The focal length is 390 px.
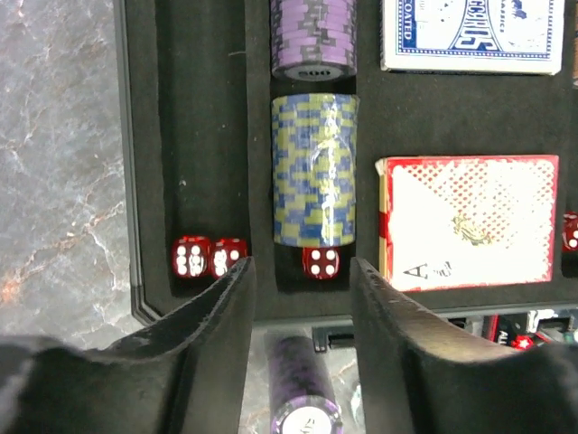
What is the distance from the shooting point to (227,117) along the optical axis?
20.3 cm

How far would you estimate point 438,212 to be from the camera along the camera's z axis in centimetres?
18.6

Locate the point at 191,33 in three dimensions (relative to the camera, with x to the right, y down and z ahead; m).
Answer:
(-0.049, -0.092, 0.198)

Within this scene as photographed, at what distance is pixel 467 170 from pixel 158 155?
0.480 ft

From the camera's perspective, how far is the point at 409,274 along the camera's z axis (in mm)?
188

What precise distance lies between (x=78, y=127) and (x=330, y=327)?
18.4 cm

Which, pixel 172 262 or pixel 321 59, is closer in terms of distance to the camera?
pixel 321 59

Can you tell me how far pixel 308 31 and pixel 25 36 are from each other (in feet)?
0.55

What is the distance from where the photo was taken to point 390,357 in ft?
0.23

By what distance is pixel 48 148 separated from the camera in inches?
9.21

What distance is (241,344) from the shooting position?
10.6 cm

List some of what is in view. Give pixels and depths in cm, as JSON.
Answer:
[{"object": "red deck", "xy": [470, 221], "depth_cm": 18.8}, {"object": "blue deck", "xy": [471, 32], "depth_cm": 17.9}]

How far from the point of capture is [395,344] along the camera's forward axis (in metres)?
0.07

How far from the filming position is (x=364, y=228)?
19.2cm

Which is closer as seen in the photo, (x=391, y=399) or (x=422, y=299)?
(x=391, y=399)

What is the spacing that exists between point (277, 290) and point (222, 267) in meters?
0.03

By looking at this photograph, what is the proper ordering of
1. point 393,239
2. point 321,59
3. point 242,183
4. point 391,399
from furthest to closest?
point 242,183 > point 393,239 > point 321,59 > point 391,399

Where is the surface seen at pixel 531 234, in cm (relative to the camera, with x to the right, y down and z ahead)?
(12.3, 0.9, 19.1)
